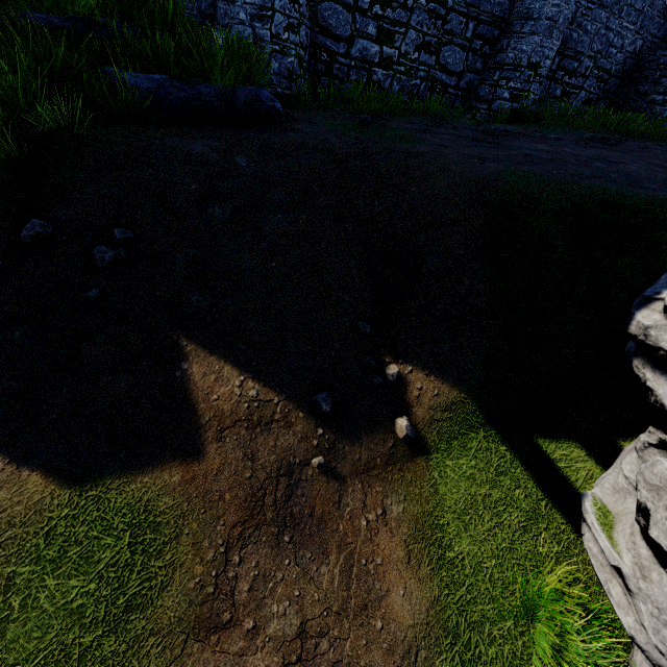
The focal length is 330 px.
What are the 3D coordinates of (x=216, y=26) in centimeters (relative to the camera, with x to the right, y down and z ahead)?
(-347, -907, 986)

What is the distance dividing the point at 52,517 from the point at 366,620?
11.5 ft

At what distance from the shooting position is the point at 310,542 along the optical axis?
396cm

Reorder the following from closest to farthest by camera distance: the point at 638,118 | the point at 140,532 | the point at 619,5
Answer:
the point at 140,532 → the point at 638,118 → the point at 619,5

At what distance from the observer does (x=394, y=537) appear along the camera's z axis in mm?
4383

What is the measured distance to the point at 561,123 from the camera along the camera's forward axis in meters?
12.9

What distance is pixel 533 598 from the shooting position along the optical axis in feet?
13.7

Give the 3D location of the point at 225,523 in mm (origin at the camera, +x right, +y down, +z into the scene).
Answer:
(-1203, 2121, 3719)

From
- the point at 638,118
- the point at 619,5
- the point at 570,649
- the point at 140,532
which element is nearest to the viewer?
the point at 140,532

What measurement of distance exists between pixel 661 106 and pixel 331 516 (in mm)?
22367

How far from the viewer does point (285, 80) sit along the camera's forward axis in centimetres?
997

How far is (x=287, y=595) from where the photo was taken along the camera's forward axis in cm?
365

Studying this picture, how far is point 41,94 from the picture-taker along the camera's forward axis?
500 cm

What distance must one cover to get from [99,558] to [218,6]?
13.1 meters

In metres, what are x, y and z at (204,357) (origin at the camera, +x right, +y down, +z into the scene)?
(-1.68, 0.32, 4.35)

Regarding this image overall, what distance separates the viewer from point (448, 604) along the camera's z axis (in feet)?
13.7

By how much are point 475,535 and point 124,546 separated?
14.2 ft

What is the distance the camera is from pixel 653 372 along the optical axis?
3.82 meters

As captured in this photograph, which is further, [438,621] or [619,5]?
[619,5]

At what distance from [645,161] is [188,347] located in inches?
464

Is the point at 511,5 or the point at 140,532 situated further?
the point at 511,5

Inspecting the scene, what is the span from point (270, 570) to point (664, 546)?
376 cm
